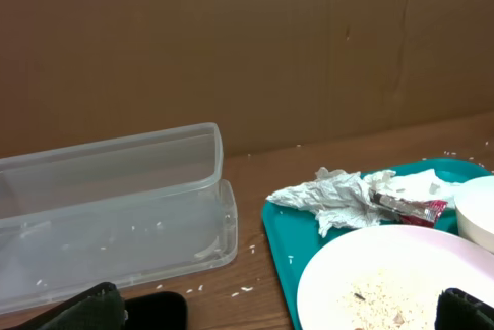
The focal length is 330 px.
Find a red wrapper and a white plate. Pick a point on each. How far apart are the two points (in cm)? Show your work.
Red wrapper: at (416, 213), depth ≈ 34.4 cm
White plate: at (388, 245), depth ≈ 33.0 cm
Offset across the image ≈ 4.6 cm
Depth offset = 34.4 - 33.0 = 1.4 cm
Total distance = sqrt(offset across the image^2 + depth offset^2) = sqrt(4.6^2 + 1.4^2) = 4.8 cm
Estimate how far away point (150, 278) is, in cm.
35.1
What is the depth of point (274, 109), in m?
0.587
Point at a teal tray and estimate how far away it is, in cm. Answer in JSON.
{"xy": [296, 240], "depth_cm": 37.7}
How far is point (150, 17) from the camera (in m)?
0.488
